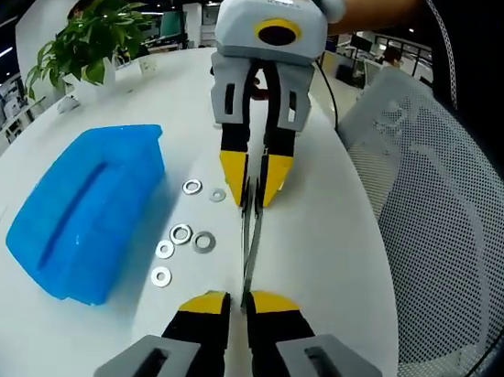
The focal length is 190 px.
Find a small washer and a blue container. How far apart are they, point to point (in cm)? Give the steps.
Small washer: pixel (179, 241), depth ≈ 14.8 cm
Blue container: pixel (71, 231), depth ≈ 14.3 cm
Gap in the image plane ≈ 12.3 cm
Depth gap = 14.8 - 14.3 = 0.5 cm
Straight-line distance = √(gap in the image plane² + depth gap²) = √(12.3² + 0.5²) = 12.3 cm
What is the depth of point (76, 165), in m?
0.166
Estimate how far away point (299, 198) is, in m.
0.180
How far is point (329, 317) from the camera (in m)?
0.111
